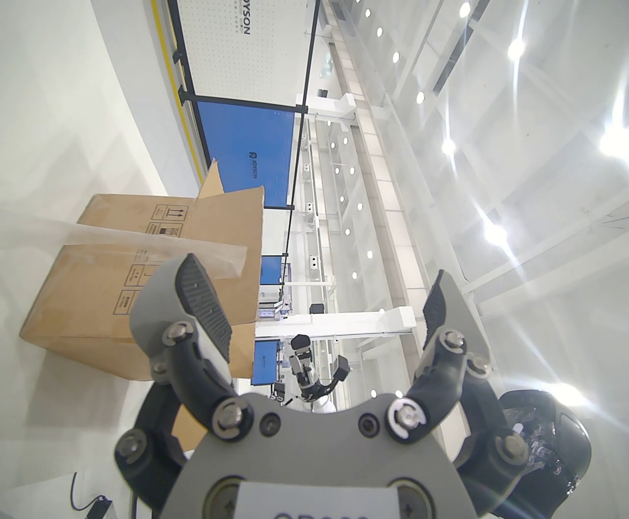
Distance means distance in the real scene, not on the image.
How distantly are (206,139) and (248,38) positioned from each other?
1114mm

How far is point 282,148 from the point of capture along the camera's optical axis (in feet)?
8.88

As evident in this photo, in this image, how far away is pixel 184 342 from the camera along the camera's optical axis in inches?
2.97

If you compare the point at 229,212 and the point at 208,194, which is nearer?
the point at 229,212

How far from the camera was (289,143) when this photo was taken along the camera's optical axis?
2666 millimetres

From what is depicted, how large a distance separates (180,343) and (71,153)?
43.0cm

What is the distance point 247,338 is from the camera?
52.3 centimetres

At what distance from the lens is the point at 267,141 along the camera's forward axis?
8.603 feet

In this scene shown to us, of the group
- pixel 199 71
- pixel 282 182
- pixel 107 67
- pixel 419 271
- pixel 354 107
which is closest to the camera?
pixel 107 67

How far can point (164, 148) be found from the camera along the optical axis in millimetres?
1886

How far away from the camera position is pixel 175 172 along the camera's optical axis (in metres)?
2.11

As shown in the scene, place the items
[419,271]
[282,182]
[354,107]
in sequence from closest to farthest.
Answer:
[282,182] → [419,271] → [354,107]

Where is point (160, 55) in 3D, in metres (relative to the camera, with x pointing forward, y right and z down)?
(1.680, -1.236, -1.582)

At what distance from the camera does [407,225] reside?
16.852 ft

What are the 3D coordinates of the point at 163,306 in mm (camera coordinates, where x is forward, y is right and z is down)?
(84, -57, 17)

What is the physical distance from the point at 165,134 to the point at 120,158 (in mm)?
1924

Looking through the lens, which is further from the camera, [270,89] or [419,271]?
[419,271]

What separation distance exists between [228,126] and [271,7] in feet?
3.67

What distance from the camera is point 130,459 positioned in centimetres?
5.9

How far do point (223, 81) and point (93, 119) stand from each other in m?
2.28

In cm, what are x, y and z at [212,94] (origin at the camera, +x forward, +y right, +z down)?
(215.5, -103.5, -157.8)

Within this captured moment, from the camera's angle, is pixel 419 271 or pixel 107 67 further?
pixel 419 271

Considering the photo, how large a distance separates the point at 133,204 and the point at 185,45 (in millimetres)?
2348
